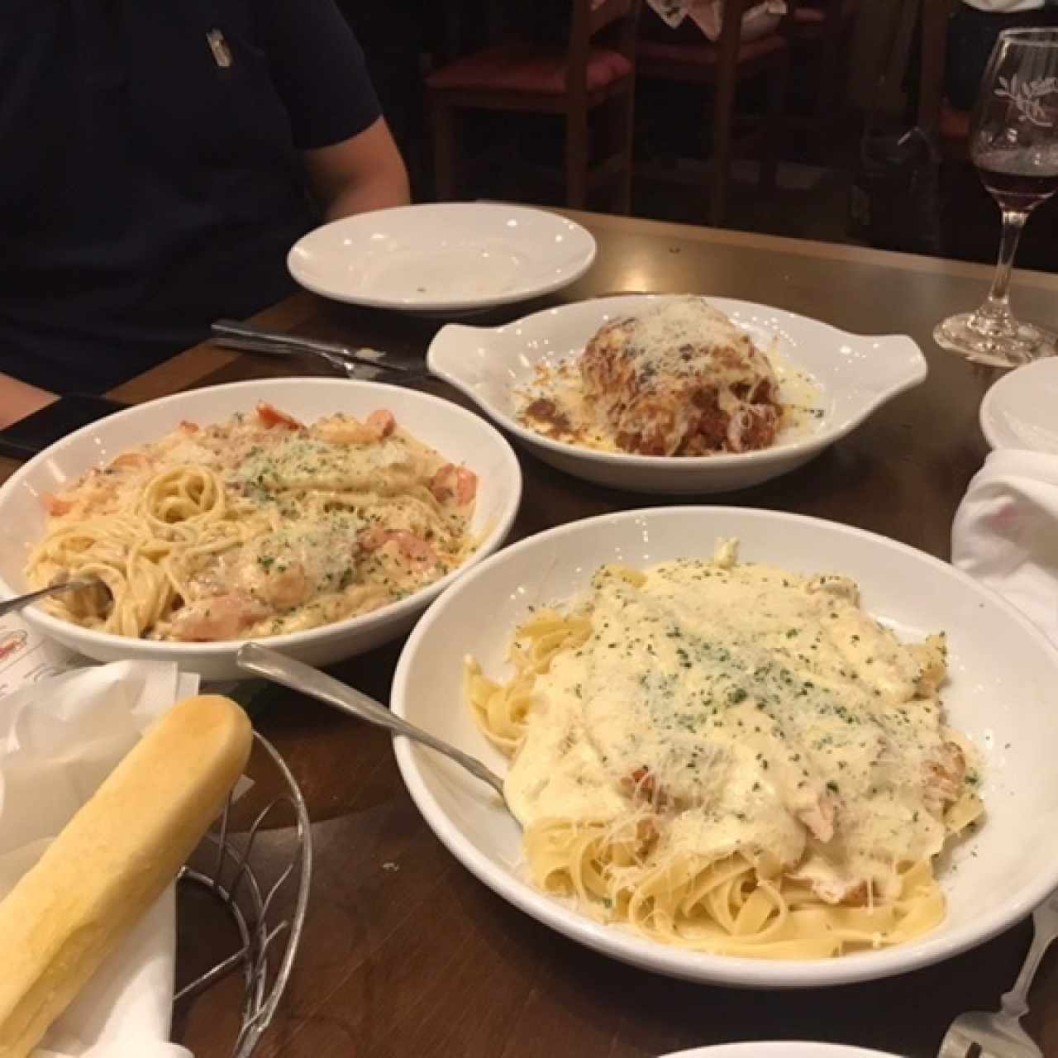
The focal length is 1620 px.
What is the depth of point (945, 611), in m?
0.735
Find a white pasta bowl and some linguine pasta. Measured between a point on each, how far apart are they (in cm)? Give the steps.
White pasta bowl: pixel (574, 324), depth ≈ 99.8 cm
Linguine pasta: pixel (255, 528), depth ≈ 78.7 cm
Gap in the image plane ≈ 20.4 cm
Depth gap = 99.8 - 78.7 = 21.1 cm
Total distance = √(gap in the image plane² + depth gap²) = √(20.4² + 21.1²) = 29.3 cm
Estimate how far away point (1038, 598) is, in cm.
75.8
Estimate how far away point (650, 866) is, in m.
0.634
